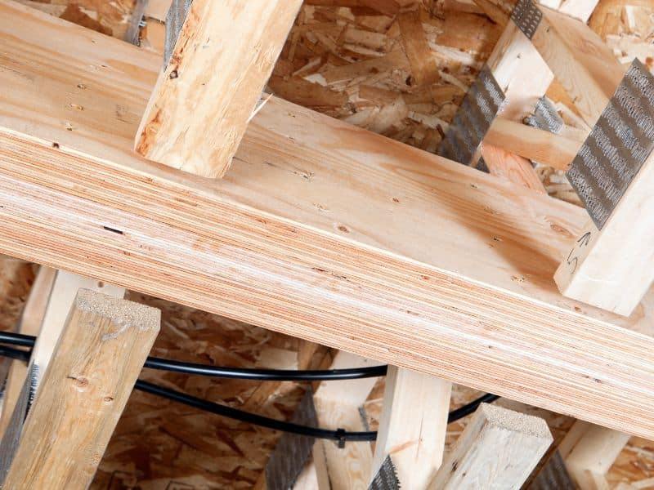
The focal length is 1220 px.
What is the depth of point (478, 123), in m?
1.78
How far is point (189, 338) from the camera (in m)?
2.10
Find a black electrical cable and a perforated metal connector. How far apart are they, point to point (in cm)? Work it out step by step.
Black electrical cable: at (265, 371), depth: about 182.1 cm
Perforated metal connector: at (472, 118), depth: about 180.1 cm
Offset in the image plane: about 48.5 cm
Depth offset = 182.1 - 180.1 = 2.0 cm
Total distance = sqrt(offset in the image plane^2 + depth offset^2) = sqrt(48.5^2 + 2.0^2) = 48.5 cm
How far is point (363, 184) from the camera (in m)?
1.39
